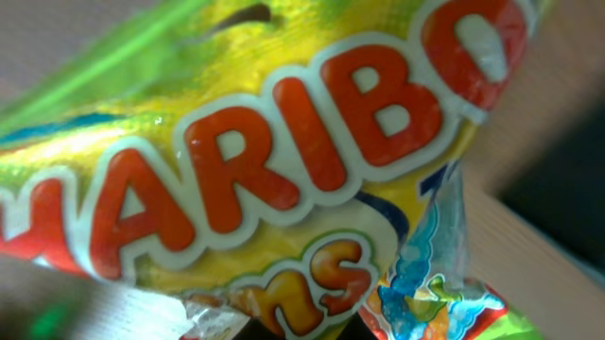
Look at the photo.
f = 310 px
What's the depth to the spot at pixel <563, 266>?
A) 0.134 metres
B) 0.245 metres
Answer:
B
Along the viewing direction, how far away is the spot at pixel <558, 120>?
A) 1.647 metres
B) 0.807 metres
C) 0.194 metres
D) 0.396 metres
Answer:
C
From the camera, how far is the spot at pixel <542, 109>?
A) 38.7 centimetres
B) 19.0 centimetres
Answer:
B
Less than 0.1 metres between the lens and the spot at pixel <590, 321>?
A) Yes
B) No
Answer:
B
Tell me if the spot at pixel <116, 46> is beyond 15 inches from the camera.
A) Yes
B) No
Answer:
B
